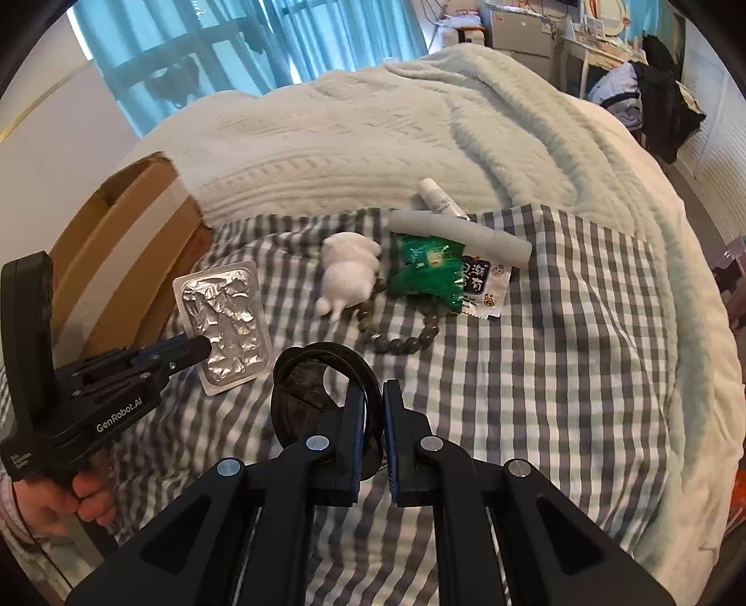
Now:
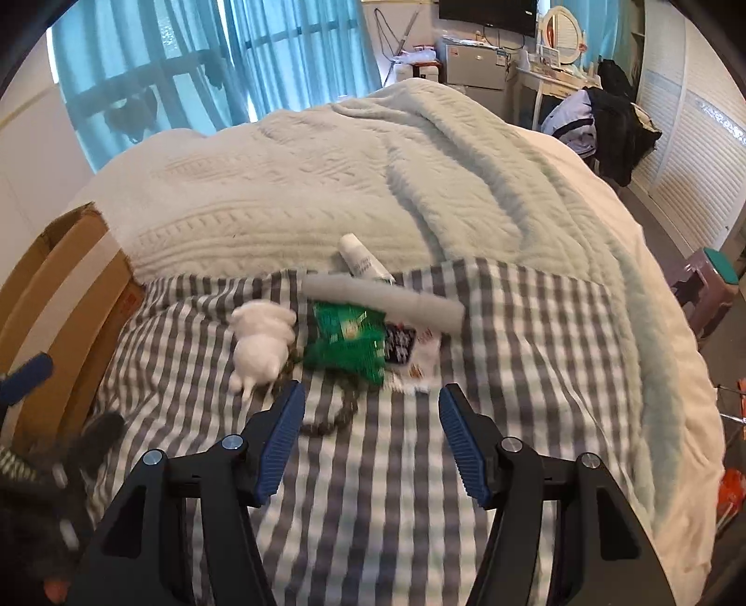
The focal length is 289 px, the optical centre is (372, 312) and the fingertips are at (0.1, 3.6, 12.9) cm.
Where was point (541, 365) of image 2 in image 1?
[595, 302]
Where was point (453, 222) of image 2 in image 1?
[518, 174]
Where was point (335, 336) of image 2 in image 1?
[421, 264]
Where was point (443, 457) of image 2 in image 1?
[513, 377]
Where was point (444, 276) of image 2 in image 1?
[514, 218]
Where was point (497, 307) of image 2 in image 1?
[559, 248]
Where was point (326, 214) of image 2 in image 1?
[402, 161]
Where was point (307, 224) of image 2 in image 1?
[386, 169]
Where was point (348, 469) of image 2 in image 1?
[430, 384]
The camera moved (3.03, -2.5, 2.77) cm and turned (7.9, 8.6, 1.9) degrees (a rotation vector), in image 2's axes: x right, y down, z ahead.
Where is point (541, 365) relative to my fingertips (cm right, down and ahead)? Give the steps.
In image 1: (595, 302)
Lens distortion: too large to triangulate
Depth by eye ≈ 17.6 cm
Right of the camera ≈ 11.9 cm
Down from the camera ≈ 3.8 cm
Offset = (right, down, depth) − fingertips = (11.9, 3.8, 17.6) − (0.1, 3.6, 12.9) = (11.8, 0.2, 4.7) cm
Between the fingers? no
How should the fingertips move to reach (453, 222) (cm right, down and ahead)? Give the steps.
In image 1: (518, 174)
Lens distortion: too large to triangulate
Depth by eye ≈ 25.0 cm
Right of the camera ≈ 7.5 cm
Down from the camera ≈ -8.3 cm
Offset = (right, down, depth) − fingertips = (7.5, -8.3, 25.0) − (0.1, 3.6, 12.9) = (7.4, -11.9, 12.1) cm
Between the fingers? no
